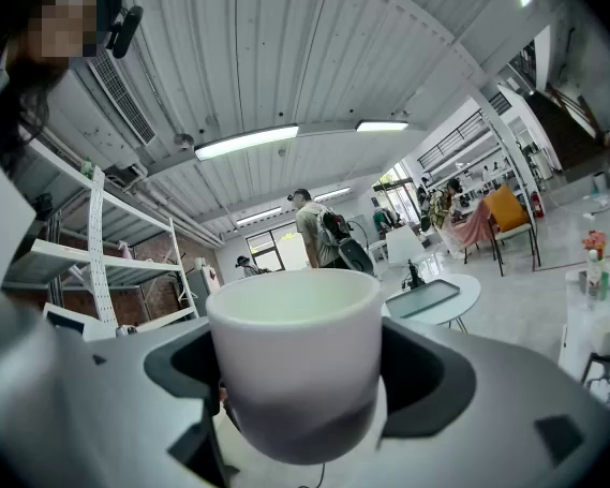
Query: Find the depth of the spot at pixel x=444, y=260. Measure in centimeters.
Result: 256.6
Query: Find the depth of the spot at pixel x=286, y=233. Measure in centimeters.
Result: 503.0
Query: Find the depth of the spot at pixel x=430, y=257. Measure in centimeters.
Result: 305.4
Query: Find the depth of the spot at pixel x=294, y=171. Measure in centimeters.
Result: 323.7
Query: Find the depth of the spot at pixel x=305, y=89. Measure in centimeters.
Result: 147.1
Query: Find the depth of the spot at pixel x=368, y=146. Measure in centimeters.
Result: 326.9
